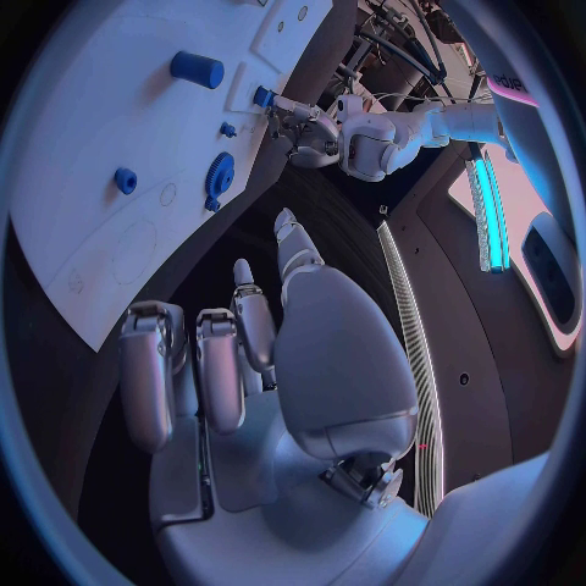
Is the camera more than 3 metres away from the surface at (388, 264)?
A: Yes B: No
B
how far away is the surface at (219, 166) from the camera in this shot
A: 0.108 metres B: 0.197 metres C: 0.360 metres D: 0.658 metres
B
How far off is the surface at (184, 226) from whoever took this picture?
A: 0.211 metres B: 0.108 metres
A
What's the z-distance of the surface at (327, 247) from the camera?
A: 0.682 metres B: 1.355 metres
B
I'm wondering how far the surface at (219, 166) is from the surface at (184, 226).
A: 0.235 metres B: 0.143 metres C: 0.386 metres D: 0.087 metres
D
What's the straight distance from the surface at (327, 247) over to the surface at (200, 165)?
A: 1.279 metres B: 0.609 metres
A
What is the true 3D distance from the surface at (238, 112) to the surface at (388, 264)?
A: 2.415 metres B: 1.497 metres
A
